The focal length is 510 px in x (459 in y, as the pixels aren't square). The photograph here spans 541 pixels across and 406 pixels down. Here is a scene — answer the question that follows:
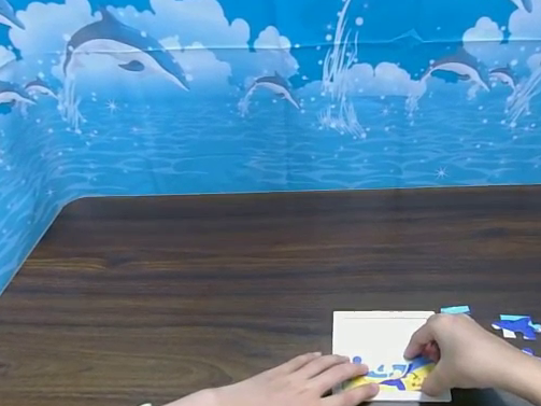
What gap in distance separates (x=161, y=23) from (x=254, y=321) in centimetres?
40.1

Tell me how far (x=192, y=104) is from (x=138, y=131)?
0.322 ft

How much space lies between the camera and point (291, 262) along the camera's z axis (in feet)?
2.089

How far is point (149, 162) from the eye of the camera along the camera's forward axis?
2.472 ft

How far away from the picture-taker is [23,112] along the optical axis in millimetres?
684

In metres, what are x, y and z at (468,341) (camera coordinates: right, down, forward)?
(0.161, 0.125, 0.410)

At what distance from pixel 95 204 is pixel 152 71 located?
277 mm

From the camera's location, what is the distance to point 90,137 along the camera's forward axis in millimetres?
739

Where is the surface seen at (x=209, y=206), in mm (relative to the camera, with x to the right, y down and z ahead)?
(-90, 6, 772)

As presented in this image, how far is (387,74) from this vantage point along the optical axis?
2.007 feet

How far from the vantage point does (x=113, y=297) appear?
24.88 inches

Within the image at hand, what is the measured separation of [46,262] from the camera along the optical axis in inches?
27.56

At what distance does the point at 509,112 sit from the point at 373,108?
170mm

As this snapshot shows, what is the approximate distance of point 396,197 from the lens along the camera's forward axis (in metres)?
0.734

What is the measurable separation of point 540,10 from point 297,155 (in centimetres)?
35.2

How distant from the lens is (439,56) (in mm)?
585

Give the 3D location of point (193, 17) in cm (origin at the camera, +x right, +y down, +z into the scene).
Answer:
(-9.0, -24.3, 59.4)
